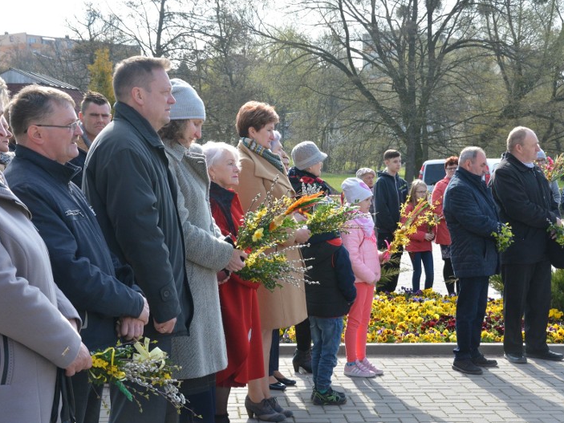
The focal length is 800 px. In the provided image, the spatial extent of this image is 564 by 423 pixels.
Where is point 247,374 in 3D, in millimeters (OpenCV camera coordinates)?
(-223, 1055, 5157)

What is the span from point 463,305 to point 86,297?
5.11 m

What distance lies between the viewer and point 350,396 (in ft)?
22.1

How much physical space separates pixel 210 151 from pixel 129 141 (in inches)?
57.7

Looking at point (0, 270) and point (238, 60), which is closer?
point (0, 270)

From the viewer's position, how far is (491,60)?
31104mm

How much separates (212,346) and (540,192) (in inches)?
185

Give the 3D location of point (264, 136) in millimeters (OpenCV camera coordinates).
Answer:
(-134, -565, 6029)

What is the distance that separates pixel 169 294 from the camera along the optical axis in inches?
148

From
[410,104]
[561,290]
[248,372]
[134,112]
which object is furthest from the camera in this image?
[410,104]

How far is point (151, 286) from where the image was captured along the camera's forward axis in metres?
3.72

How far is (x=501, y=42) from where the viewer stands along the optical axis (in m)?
30.3

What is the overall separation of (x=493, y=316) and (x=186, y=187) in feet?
20.2

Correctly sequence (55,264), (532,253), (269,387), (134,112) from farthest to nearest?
(532,253), (269,387), (134,112), (55,264)

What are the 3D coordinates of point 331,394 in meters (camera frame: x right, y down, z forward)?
(0.40, 1.47, 6.41)

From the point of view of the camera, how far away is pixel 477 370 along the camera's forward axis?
748 centimetres

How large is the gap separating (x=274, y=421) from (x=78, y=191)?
305 centimetres

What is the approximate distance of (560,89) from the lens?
32454 millimetres

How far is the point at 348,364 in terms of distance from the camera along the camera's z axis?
7.40m

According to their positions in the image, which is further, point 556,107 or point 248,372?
point 556,107

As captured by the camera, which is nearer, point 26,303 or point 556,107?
point 26,303

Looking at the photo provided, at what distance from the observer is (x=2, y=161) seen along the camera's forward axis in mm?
5641

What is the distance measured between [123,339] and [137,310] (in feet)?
0.62
